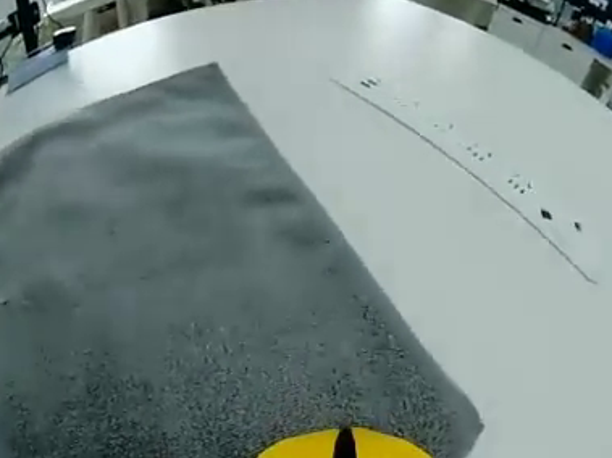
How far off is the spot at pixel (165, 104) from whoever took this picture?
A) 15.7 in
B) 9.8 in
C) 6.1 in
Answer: B
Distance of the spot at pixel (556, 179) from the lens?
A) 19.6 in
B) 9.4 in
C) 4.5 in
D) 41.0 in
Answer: B
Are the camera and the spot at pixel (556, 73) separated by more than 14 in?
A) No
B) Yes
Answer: B
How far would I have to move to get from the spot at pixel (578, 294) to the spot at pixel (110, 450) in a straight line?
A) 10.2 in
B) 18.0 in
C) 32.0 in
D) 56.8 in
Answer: A
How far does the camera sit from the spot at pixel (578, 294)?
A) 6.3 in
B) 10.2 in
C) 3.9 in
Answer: A
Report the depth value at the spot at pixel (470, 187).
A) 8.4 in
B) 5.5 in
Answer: A
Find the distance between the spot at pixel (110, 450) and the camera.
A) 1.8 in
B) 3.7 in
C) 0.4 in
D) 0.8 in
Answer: B
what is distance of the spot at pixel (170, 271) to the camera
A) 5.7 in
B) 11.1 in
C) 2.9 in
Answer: A
